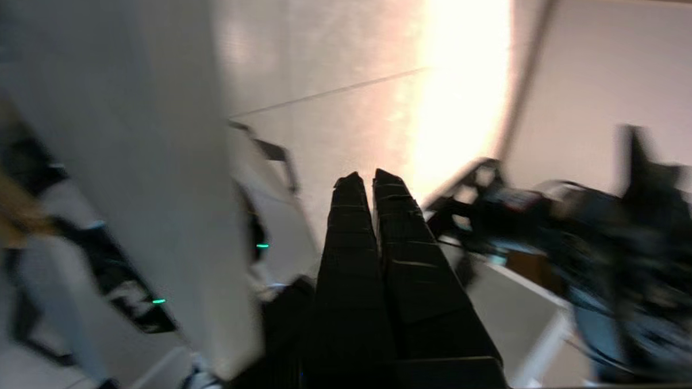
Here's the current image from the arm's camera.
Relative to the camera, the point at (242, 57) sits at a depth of 95 cm.
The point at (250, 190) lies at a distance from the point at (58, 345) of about 45 cm.
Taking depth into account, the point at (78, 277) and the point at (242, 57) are 62 cm apart.
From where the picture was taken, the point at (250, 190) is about 81 cm away.
